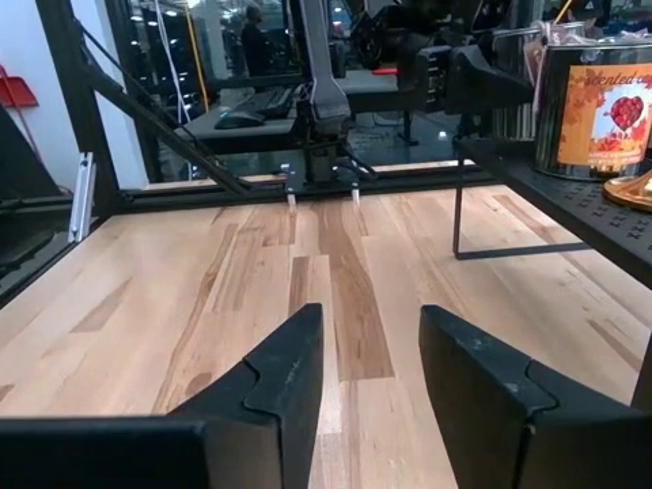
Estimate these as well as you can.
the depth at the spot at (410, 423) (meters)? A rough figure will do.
0.30 meters.
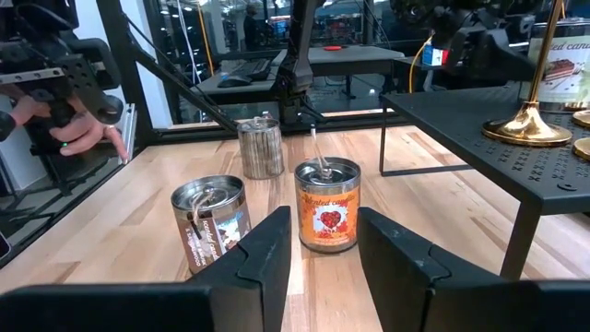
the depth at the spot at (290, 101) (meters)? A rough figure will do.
0.73 meters.
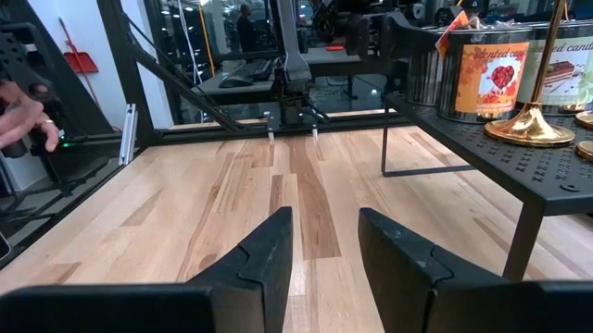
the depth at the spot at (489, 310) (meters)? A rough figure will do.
0.04 meters.
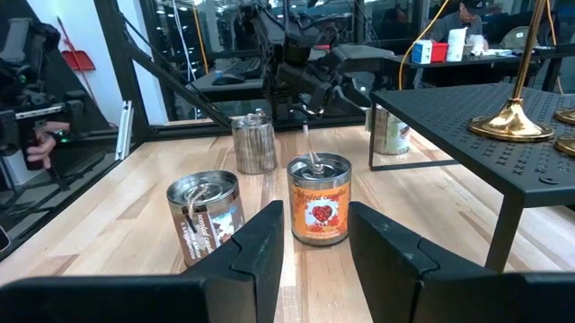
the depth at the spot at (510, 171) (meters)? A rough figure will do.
0.20 meters.
